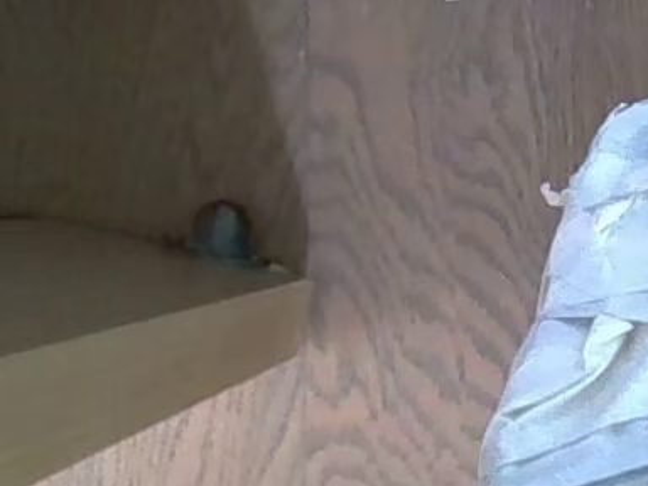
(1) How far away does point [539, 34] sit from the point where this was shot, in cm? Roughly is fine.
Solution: 58 cm
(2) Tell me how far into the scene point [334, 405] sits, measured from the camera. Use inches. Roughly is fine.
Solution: 24 in
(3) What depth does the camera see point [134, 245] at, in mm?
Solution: 575 mm
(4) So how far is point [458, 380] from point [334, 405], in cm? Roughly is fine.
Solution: 7 cm
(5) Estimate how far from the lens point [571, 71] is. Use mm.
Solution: 571 mm
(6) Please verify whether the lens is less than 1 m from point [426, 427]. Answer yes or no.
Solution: yes
